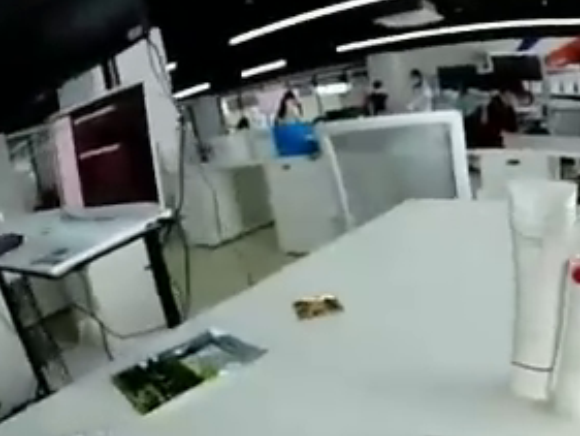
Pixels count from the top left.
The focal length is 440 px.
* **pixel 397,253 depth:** 0.76 meters
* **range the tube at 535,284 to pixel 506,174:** 2.08 meters
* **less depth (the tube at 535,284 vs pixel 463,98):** the tube at 535,284
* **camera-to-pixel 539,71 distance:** 4.04 meters
